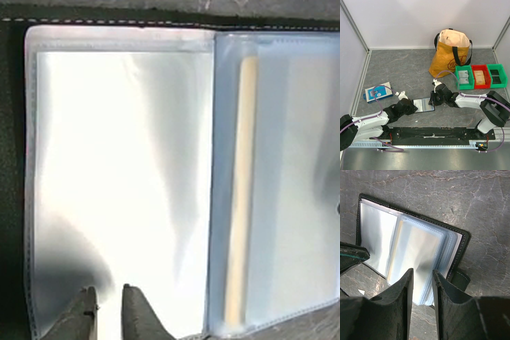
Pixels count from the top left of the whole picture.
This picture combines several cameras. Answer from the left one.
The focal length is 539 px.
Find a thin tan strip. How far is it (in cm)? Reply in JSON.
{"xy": [243, 191], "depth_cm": 16.4}
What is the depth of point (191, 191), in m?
0.160
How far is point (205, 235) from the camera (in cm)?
16.7
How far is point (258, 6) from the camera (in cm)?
16.9
